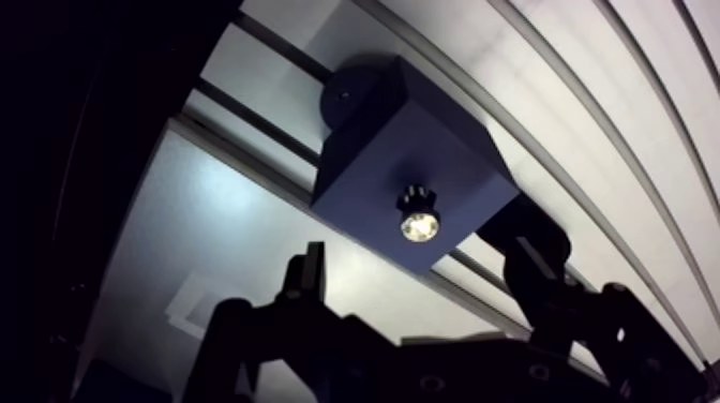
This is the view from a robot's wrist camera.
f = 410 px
point (400, 113) / the bolt near (420, 220) distance ... 4.7 centimeters
the bolt near (420, 220) distance from viewpoint ... 17.8 centimeters
point (523, 100) vs point (588, 275) closest ... point (523, 100)
point (346, 293) distance to camera ... 32.5 centimeters
further back: point (339, 64) or point (400, 113) ... point (339, 64)
point (669, 282) camera depth ... 32.1 centimeters
lens-to-point (501, 148) distance ... 25.3 centimeters
